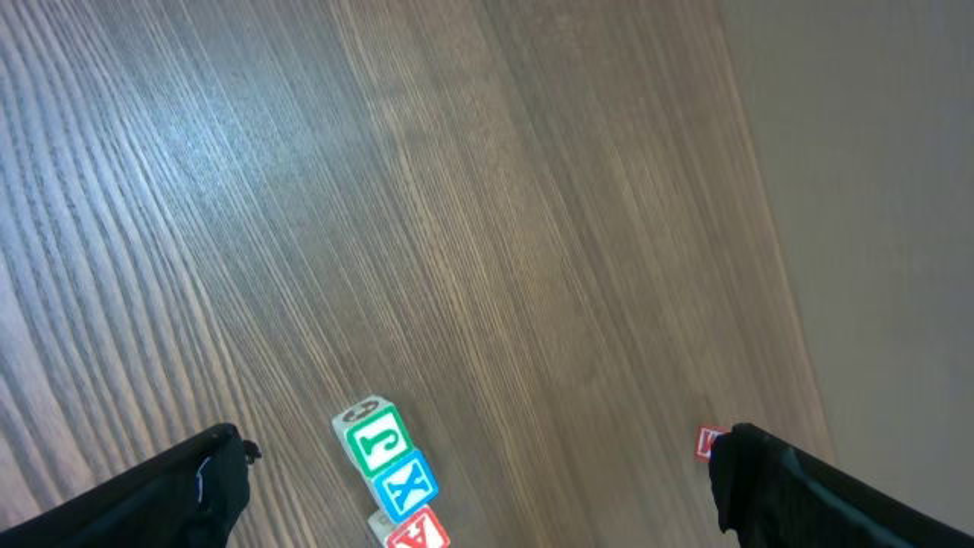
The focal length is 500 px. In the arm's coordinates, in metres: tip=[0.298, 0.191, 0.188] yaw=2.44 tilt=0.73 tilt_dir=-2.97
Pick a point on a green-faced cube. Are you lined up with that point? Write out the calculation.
Green-faced cube: at (370, 428)
Spot straight below the gripper: (301, 360)
Gap right in the picture ≈ 0.031 m
Gap up in the picture ≈ -0.034 m
Picture right, in the arm's axes = (cos(yaw), sin(yaw)) = (cos(2.44), sin(2.44)) = (-0.764, 0.645)
Picture up, in the arm's axes = (-sin(yaw), cos(yaw)) = (-0.645, -0.764)
Move = gap right * picture right + gap up * picture up = 0.031 * (-0.764, 0.645) + (-0.034) * (-0.645, -0.764) = (-0.002, 0.046) m
New position = tip + move = (0.298, 0.191) + (-0.002, 0.046) = (0.296, 0.237) m
Length of the move = sqrt((-0.002)^2 + 0.046^2) = 0.046 m
Lined up (within 0.02 m)? 0.046 >= 0.02, so no
